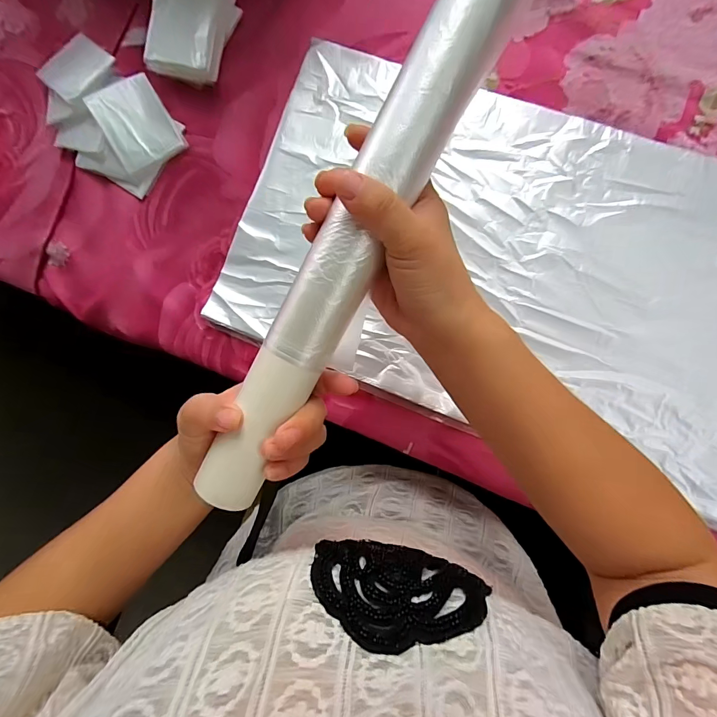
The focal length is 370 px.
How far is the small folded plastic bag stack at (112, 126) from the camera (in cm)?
37.5
